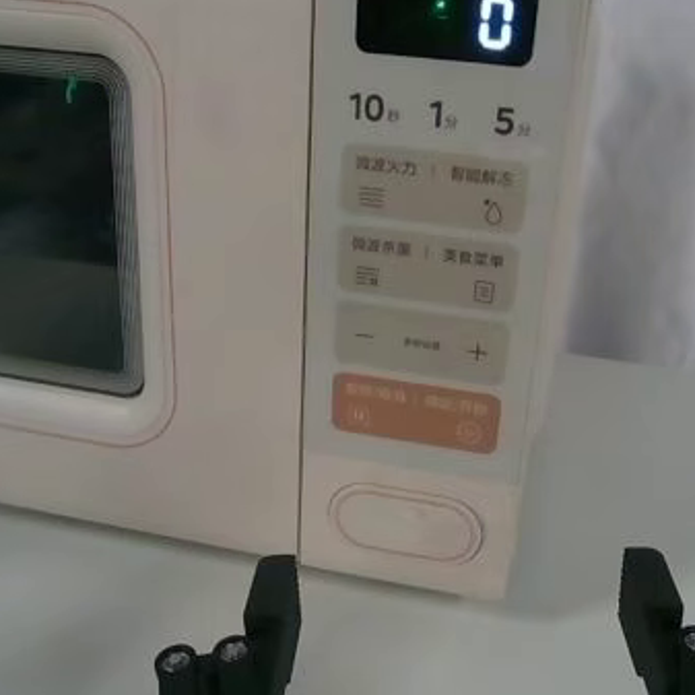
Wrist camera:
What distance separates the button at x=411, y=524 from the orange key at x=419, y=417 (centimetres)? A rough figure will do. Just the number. 4
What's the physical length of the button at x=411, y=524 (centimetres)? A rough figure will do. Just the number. 6
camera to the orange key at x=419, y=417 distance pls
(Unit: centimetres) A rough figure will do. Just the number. 28
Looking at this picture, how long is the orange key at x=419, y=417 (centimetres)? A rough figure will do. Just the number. 6
